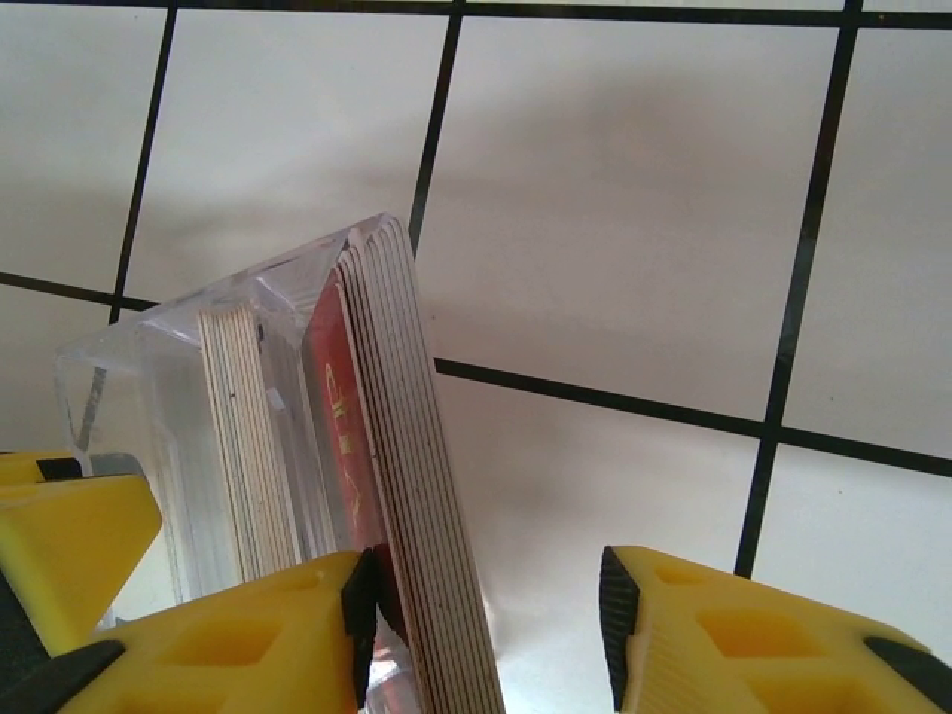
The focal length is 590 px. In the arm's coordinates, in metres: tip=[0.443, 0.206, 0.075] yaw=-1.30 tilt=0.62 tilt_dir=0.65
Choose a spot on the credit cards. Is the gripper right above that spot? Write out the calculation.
Credit cards: at (402, 432)
Going straight down, the gripper lands at: (488, 580)
Error right in the image ≈ -0.009 m
Error up in the image ≈ 0.023 m
Image right, in the arm's axes = (cos(yaw), sin(yaw)) = (cos(-1.30), sin(-1.30)) = (0.267, -0.964)
Image up, in the arm's axes = (-sin(yaw), cos(yaw)) = (0.964, 0.267)
Move = error right * image right + error up * image up = -0.009 * (0.267, -0.964) + 0.023 * (0.964, 0.267) = (0.020, 0.015) m
Target = tip + move = (0.443, 0.206) + (0.020, 0.015) = (0.463, 0.221) m
Distance to move = sqrt(0.020^2 + 0.015^2) = 0.025 m
Lined up (within 0.02 m)? 0.025 >= 0.02, so no
